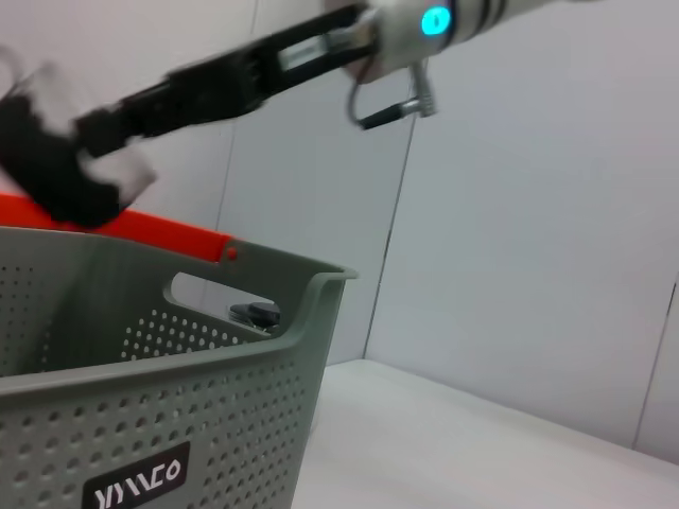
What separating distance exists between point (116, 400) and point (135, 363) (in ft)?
0.052

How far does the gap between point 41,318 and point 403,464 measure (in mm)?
354

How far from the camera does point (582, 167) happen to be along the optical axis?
2.883 ft

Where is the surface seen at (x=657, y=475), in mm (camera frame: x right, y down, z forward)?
(374, 251, 752)

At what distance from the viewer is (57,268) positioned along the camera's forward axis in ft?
1.659

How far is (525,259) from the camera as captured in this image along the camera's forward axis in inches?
35.94

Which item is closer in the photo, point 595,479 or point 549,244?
point 595,479

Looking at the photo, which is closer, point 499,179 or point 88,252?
point 88,252

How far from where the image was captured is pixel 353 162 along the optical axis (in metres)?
0.861

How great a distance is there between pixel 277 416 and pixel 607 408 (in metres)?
0.650

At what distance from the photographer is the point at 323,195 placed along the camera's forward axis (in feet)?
2.686

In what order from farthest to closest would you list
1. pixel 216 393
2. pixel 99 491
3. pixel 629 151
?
pixel 629 151, pixel 216 393, pixel 99 491

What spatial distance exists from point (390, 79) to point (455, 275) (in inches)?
11.73

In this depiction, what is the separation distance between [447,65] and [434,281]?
1.054 feet

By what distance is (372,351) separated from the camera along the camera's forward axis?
1019mm

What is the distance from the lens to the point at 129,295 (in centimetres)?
52.6

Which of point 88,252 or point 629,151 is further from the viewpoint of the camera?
point 629,151

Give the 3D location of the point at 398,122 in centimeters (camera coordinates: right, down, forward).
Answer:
(9.5, -19.8, 93.9)

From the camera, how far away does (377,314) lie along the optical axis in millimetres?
1014

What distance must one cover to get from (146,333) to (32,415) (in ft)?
0.977

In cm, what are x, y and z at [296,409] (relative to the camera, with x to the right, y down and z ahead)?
(-2.2, 9.1, 39.0)

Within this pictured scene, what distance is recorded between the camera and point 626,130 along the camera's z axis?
2.805 ft

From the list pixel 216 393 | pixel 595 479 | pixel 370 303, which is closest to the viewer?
pixel 216 393
